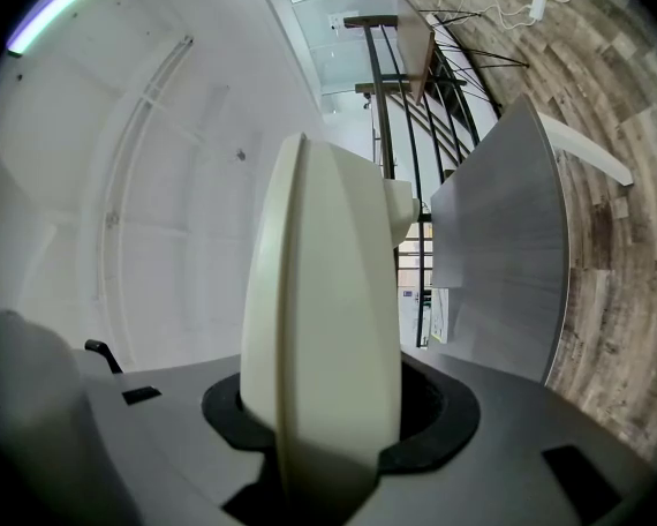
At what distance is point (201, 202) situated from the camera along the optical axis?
2438 millimetres

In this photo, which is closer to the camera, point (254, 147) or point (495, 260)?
point (495, 260)

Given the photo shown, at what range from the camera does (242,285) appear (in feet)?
11.61

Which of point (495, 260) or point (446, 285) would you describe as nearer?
point (495, 260)

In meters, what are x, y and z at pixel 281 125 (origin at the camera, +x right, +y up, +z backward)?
(-1.184, 3.360, -3.542)

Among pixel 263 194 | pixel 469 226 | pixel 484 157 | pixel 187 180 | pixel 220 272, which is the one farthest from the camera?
pixel 263 194

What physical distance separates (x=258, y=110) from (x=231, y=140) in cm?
101.9

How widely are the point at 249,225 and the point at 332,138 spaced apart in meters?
3.50

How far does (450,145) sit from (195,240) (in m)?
4.44

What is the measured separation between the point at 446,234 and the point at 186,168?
3326mm

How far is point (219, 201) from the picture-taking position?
2829mm

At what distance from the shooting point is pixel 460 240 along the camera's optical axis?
61.8 cm

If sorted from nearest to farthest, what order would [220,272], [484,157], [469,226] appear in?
[484,157] → [469,226] → [220,272]

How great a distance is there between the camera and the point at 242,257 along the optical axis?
3.56m

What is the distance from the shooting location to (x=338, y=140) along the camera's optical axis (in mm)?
4590

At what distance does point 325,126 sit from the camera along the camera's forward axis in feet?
12.23

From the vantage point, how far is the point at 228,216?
3.11 metres

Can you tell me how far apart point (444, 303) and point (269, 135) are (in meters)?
5.15

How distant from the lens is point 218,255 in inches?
114.39

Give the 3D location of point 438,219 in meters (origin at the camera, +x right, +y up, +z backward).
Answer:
(0.609, 0.241, -0.845)

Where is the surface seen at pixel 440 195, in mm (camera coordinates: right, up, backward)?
(598, 363, -789)

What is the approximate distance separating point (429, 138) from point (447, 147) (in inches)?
13.49

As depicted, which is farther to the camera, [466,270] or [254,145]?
[254,145]
